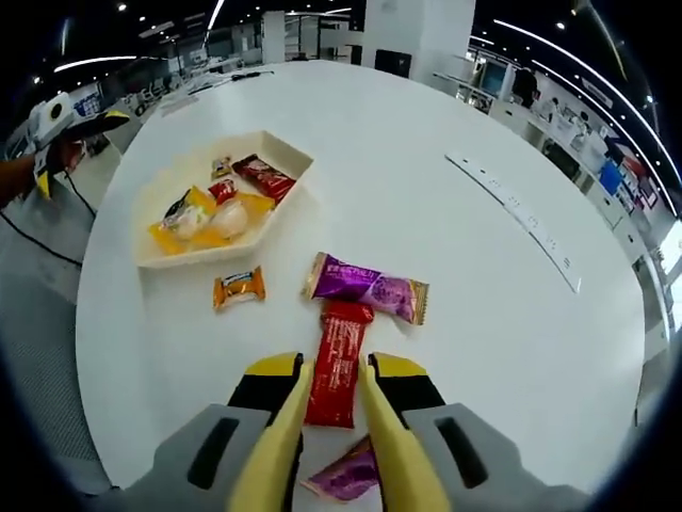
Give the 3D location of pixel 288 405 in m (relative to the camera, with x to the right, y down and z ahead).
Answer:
(-0.017, 0.050, 0.063)

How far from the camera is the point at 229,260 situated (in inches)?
6.93

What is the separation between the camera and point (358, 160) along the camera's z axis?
276 mm

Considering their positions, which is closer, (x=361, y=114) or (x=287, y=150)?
(x=287, y=150)

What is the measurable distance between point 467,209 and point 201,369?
12.09 inches

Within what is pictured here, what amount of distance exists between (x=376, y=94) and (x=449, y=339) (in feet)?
2.14

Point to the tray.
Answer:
[279, 213]

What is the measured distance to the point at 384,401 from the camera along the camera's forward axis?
64 millimetres

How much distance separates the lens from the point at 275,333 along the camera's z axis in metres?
0.15

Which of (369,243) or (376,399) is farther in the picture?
(369,243)

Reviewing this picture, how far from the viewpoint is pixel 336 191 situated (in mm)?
234

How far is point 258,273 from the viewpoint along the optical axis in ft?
0.54

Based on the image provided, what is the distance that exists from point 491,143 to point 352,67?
3.200ft

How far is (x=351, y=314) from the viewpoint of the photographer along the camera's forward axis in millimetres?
145

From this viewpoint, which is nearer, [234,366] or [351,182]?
[234,366]

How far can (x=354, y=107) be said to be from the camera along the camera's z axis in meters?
0.42

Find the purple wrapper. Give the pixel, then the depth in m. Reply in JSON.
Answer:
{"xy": [368, 289], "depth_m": 0.152}

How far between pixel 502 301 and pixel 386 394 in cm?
16.7

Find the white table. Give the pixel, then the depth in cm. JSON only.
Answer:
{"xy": [512, 320], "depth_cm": 15.5}

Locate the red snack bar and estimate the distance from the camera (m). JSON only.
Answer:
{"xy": [338, 363], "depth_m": 0.128}

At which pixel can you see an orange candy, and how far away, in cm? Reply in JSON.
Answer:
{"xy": [239, 287], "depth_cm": 15.6}

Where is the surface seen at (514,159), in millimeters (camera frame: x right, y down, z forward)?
(412, -230, 370)
